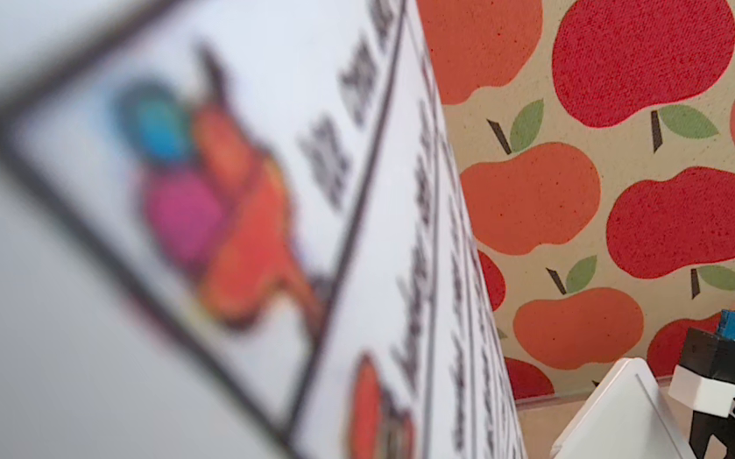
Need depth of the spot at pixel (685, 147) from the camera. Around 60.6 cm.
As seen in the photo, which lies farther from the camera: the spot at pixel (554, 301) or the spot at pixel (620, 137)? The spot at pixel (554, 301).
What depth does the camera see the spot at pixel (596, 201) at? Around 67.7 cm.
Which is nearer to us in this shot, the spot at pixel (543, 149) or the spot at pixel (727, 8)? The spot at pixel (727, 8).
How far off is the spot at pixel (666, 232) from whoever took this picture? Around 65.9 cm.
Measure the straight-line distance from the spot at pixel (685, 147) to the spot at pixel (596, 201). Around 11.7 cm.
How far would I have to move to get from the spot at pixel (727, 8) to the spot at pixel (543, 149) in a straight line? Around 23.1 cm.
